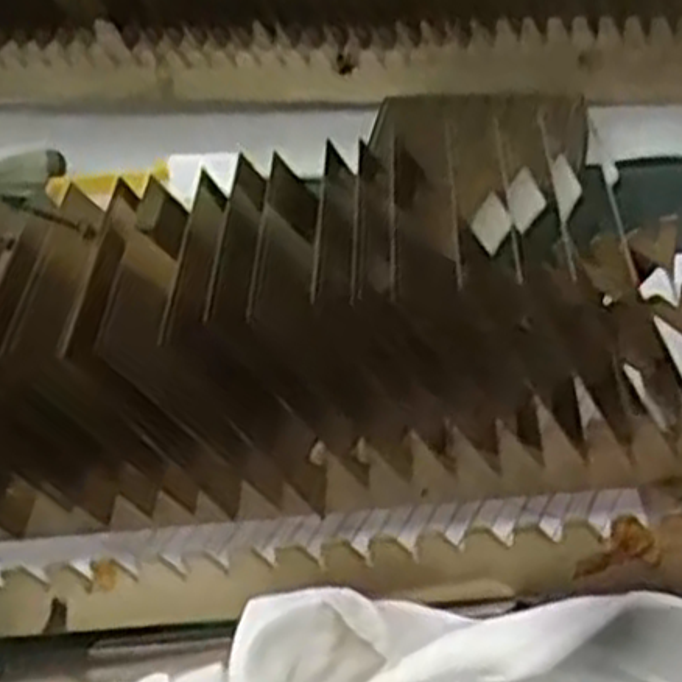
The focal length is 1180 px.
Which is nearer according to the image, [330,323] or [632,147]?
[330,323]

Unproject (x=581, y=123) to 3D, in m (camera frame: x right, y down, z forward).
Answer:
(0.117, -0.105, 0.581)

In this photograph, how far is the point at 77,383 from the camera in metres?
0.337

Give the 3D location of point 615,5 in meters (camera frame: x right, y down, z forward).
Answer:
(0.142, -0.173, 0.622)

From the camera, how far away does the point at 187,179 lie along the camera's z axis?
58.5 centimetres

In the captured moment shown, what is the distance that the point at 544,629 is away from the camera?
0.312 m

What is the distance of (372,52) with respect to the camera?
62.4cm

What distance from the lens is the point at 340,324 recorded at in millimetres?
331

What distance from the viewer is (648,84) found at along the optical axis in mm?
601

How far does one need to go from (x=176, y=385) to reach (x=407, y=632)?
3.73 inches

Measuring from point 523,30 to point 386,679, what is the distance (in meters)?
0.406

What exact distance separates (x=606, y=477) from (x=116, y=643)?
163 mm

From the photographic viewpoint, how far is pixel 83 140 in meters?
0.655

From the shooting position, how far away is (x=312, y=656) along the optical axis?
32.0 centimetres

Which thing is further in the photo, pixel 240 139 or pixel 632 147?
pixel 240 139

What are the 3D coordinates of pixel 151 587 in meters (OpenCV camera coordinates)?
(-0.056, 0.074, 0.348)

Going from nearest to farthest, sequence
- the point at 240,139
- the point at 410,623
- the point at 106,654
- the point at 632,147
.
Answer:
the point at 410,623 < the point at 106,654 < the point at 632,147 < the point at 240,139

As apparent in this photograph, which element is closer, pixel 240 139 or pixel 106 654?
pixel 106 654

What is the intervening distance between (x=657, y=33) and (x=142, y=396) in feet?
1.262

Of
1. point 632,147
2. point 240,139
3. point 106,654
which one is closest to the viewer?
point 106,654

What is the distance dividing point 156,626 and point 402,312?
127 mm

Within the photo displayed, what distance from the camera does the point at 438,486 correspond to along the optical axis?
14.79 inches

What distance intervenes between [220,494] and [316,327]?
62mm
